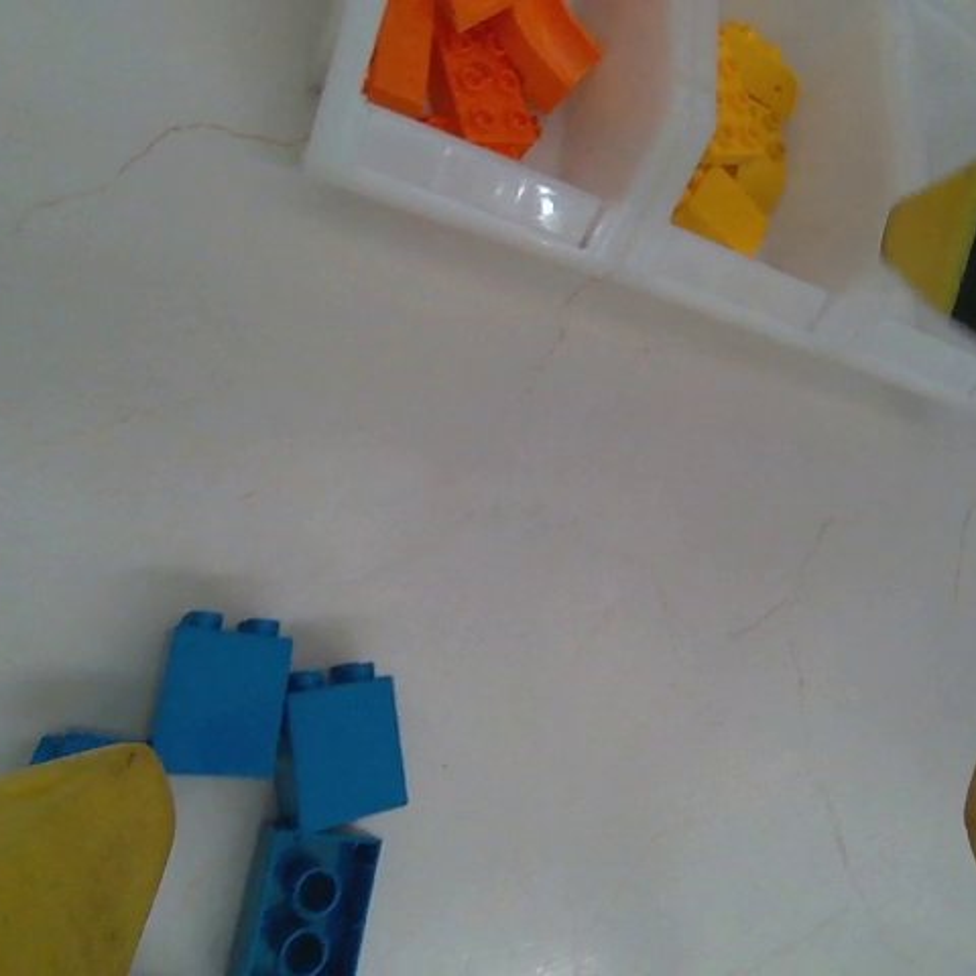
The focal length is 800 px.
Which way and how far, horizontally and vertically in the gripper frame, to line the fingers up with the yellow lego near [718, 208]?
Right by 6.8 centimetres, up by 3.1 centimetres.
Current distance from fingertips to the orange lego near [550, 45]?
~30.6 centimetres.
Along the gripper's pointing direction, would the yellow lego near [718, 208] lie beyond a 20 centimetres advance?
Yes.
